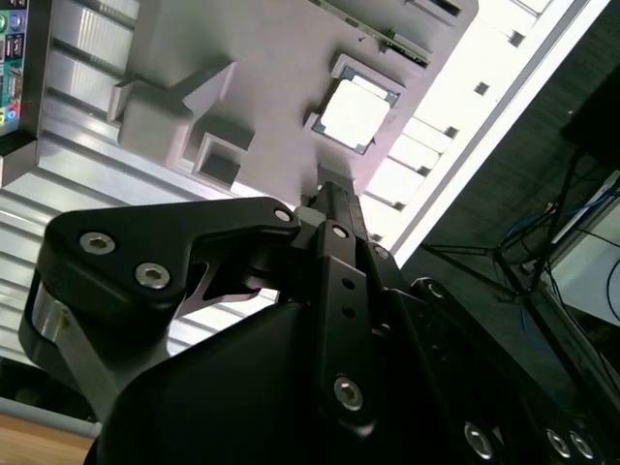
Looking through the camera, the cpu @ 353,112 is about 293 millimetres away.
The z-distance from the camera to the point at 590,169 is 1192 millimetres.
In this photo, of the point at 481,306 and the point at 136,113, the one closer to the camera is the point at 136,113.
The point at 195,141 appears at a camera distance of 326 millimetres.
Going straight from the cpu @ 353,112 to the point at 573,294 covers 1357 millimetres.
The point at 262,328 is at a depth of 79 millimetres.
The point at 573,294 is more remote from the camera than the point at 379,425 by 1223 millimetres.
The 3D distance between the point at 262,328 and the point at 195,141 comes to 278 millimetres.
